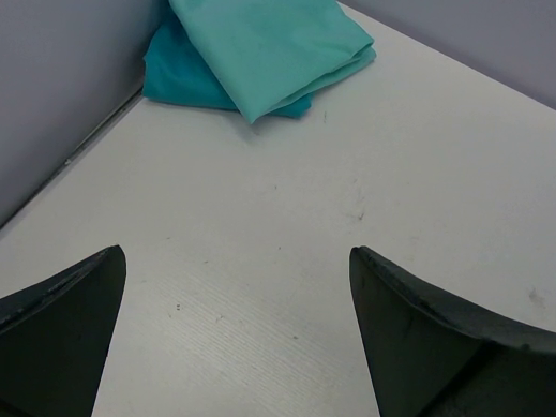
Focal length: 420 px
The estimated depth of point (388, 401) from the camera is 11.1 centimeters.
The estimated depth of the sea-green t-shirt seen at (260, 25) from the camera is 46.8 centimeters.
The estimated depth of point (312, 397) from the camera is 37.6 centimeters.
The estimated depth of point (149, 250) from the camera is 41.6 centimeters.
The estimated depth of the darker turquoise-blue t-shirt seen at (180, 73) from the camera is 46.6 centimeters.
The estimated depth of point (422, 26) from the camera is 56.8 centimeters.
